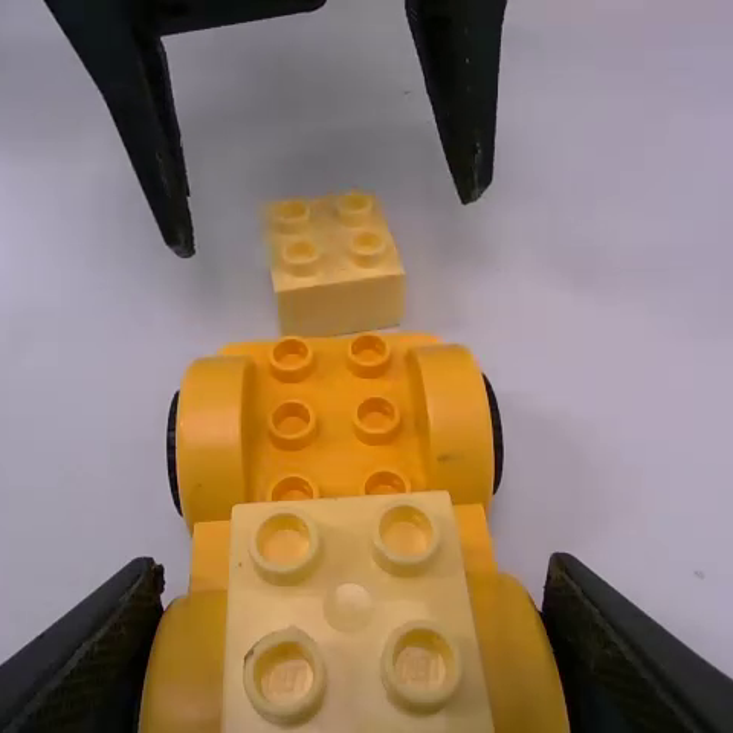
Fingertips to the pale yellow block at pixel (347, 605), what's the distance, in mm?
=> It's 18 mm.
